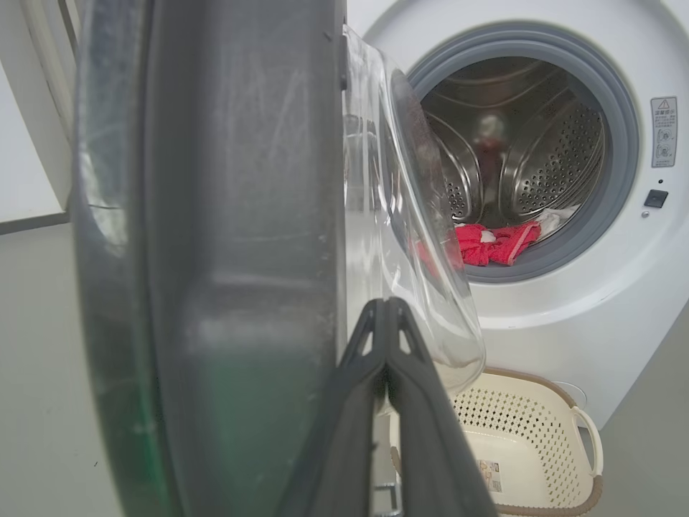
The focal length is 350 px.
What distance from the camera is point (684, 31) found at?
0.299 m

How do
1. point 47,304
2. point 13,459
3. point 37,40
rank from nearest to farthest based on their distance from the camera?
point 13,459 → point 47,304 → point 37,40

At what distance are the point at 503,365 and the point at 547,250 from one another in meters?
0.219

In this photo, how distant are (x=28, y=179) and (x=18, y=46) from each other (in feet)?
1.535

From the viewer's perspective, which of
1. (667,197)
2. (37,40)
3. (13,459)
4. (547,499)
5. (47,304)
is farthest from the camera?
(37,40)

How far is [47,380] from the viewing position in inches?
30.48

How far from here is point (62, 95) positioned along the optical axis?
4.930ft

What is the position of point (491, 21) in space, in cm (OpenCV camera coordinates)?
(15.9, -25.8, 36.8)

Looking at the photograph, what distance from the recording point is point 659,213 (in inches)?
15.41

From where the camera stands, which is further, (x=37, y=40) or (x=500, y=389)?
(x=37, y=40)

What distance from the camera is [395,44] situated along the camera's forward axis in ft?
1.350

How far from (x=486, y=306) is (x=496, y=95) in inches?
17.74

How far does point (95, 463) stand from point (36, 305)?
24.12 inches

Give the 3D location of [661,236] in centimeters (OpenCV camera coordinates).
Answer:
(41.1, -3.0, 40.1)

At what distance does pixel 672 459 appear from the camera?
0.534 metres

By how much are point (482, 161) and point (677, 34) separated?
460 mm

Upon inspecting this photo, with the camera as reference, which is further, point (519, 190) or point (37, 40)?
point (37, 40)

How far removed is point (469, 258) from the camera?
20.19 inches

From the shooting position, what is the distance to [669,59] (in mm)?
323

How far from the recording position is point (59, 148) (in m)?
1.513

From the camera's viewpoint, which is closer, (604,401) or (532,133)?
(604,401)

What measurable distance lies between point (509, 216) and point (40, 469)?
3.384ft

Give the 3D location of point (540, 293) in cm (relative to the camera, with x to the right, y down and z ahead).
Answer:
(29.9, 5.3, 49.7)
